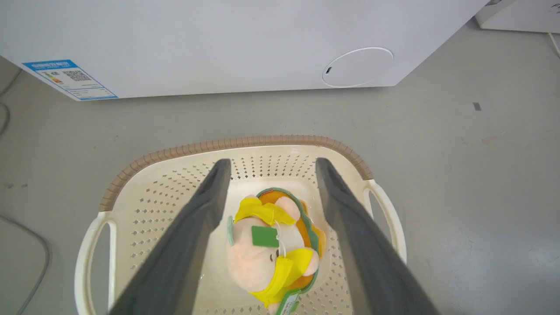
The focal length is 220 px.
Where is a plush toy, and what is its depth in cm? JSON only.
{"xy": [273, 258], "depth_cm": 21.9}
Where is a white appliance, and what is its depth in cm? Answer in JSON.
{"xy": [107, 49], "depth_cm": 26.7}
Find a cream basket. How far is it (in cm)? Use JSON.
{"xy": [150, 190], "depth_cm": 27.9}
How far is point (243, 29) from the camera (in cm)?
25.8
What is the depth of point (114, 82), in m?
0.334
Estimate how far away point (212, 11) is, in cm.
23.0
